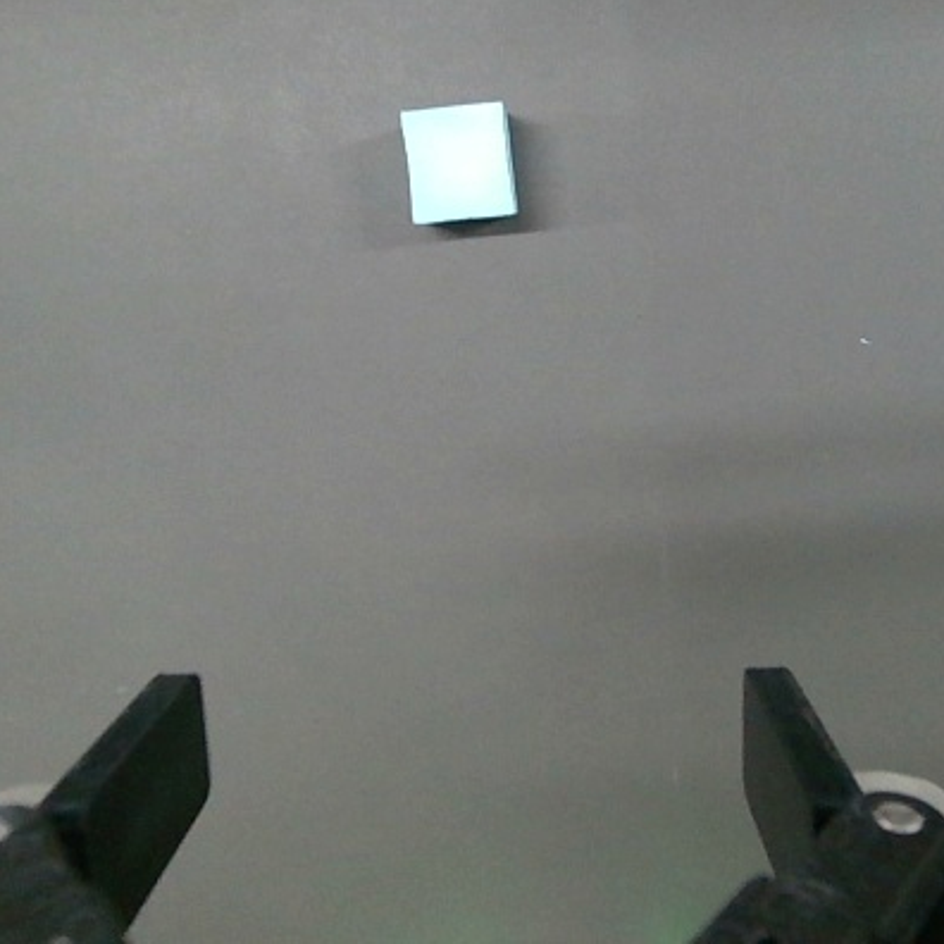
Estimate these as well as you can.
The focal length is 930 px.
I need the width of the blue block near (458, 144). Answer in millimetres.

58 mm

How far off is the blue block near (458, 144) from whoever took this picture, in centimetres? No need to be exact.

52 cm

